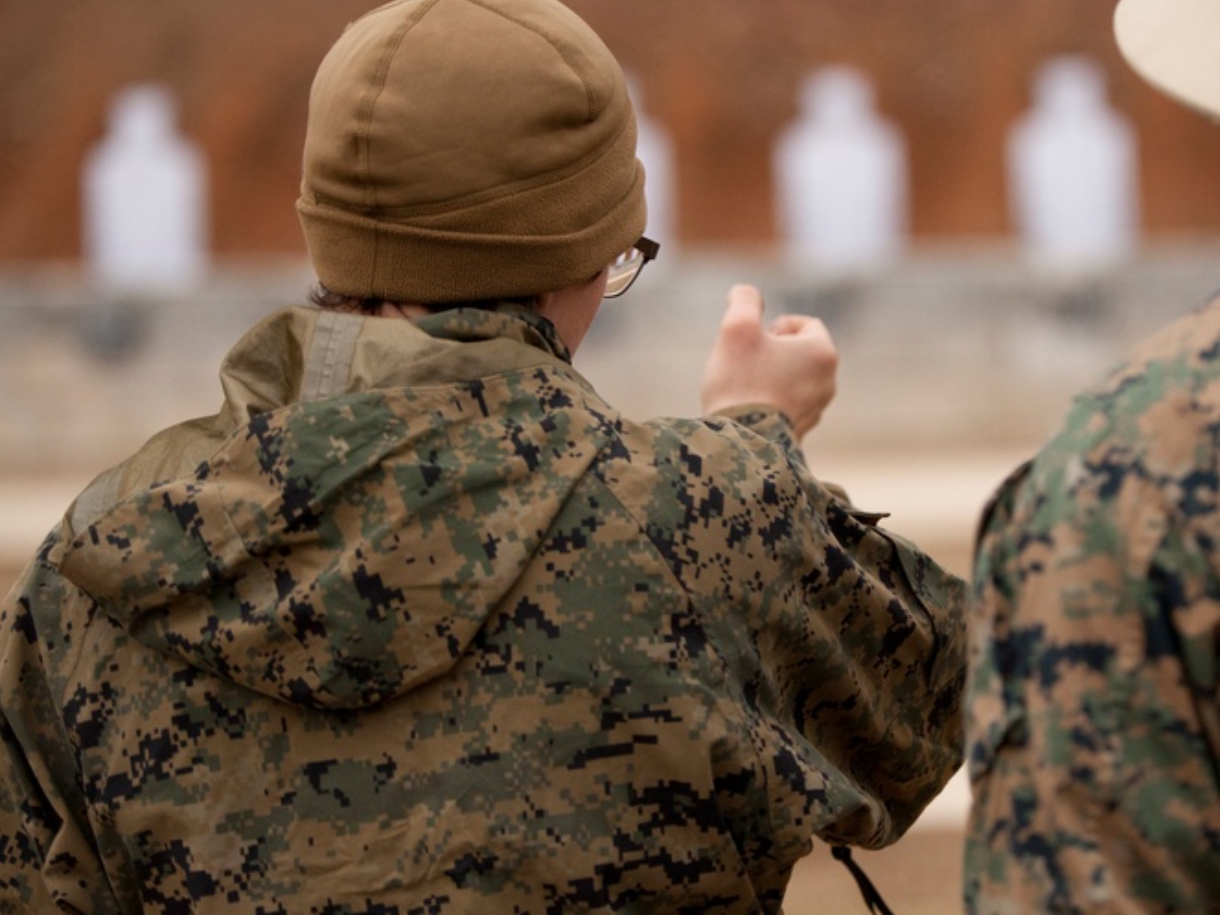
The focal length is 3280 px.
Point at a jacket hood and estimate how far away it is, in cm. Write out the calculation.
Pixel: (339, 501)
Opposite edges: (107, 612), (582, 385)
Span in the image = √((582 - 107)² + (612 - 385)²) = 526 px
True span ≈ 30.0 cm
Distance = focal length · true span / span in the image = 3280 · 30.0 / 526 = 187.1 cm
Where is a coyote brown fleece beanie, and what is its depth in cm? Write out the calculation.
Pixel: (468, 150)
Opposite edges: (299, 201), (630, 102)
Span in the image = √((630 - 299)² + (201 - 102)²) = 345 px
True span ≈ 20.4 cm
Distance = focal length · true span / span in the image = 3280 · 20.4 / 345 = 193.9 cm
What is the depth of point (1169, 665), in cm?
161.5
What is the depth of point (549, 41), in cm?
194.4
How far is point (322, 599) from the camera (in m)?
1.85
